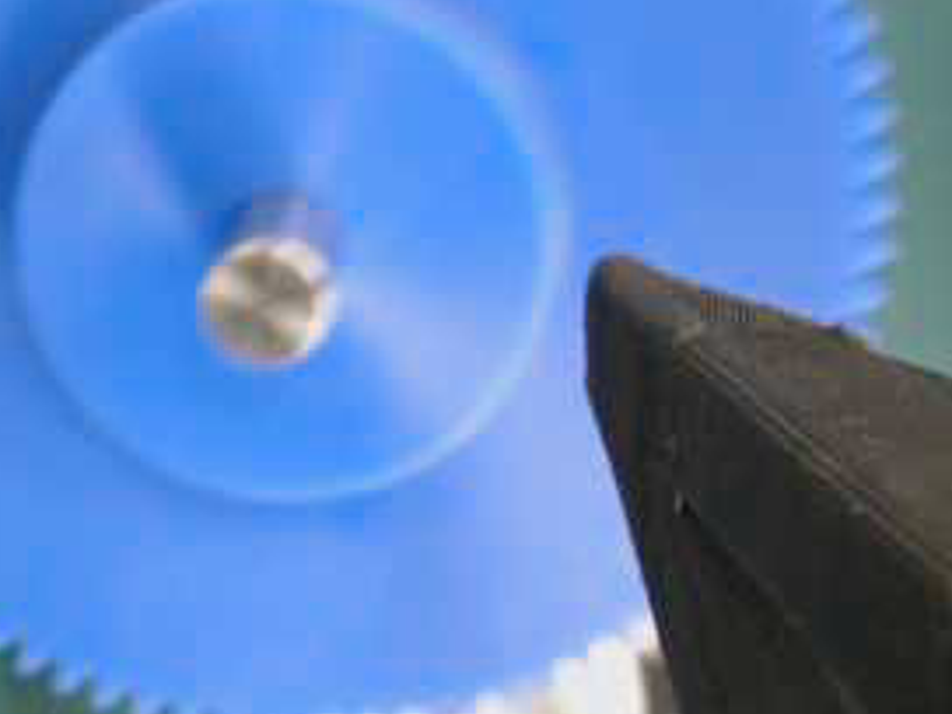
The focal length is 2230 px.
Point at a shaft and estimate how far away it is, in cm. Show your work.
Location: (267, 302)
Edges: (232, 358), (317, 225)
Size in the image = √((317 - 232)² + (358 - 225)²) = 158 px
Physical size ≈ 1.6 cm
Depth = focal length · physical size / size in the image = 2230 · 1.6 / 158 = 22.6 cm
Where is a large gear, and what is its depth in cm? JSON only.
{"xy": [313, 159], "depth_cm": 22.3}
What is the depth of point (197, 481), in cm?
23.3
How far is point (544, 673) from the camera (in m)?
0.247
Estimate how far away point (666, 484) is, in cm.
14.4
